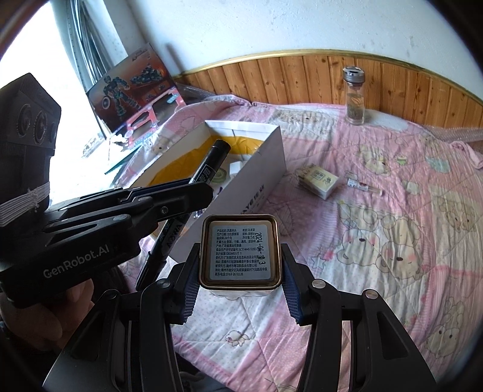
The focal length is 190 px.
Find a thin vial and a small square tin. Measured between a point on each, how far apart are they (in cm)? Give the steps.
Thin vial: at (364, 185), depth ≈ 32.6 cm
Small square tin: at (240, 252), depth ≈ 10.5 cm
Gap across the image ≈ 26.8 cm
Depth gap = 32.6 − 10.5 = 22.1 cm
Total distance = √(gap across the image² + depth gap²) = √(26.8² + 22.1²) = 34.7 cm
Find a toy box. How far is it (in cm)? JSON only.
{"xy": [133, 87], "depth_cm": 73.5}
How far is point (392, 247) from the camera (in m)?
0.235
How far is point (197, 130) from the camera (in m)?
0.461
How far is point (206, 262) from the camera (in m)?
0.102
